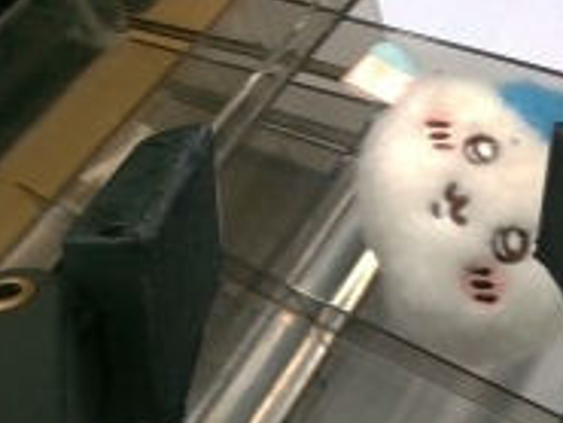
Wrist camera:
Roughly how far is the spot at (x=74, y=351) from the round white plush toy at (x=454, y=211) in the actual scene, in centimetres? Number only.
8.3
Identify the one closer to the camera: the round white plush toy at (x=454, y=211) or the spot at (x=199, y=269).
spot at (x=199, y=269)
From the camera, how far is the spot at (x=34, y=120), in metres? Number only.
0.262
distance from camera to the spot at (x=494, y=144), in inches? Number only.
5.2
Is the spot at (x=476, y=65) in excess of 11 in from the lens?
No
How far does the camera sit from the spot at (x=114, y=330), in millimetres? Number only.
81
